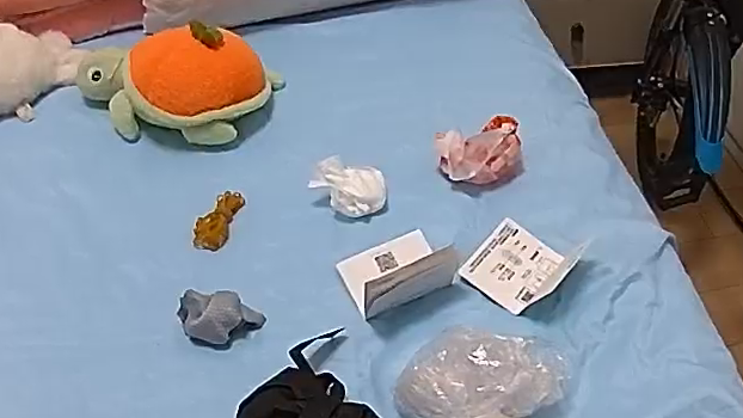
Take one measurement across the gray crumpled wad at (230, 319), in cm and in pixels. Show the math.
Physical size ≈ 7.6 cm
Endpoints: (179, 318), (264, 321)
Apparent size = √((264 − 179)² + (321 − 318)²) = 85 px
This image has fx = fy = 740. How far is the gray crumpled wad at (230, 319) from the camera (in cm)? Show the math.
Distance from the camera = focal length × physical size ÷ apparent size = 740 × 7.6 ÷ 85 = 66.2 cm
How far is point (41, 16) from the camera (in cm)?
89.6
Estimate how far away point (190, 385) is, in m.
0.594
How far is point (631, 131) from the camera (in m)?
1.603
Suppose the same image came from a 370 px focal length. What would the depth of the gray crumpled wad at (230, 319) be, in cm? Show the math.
Distance from the camera = focal length × physical size ÷ apparent size = 370 × 7.6 ÷ 85 = 33.1 cm
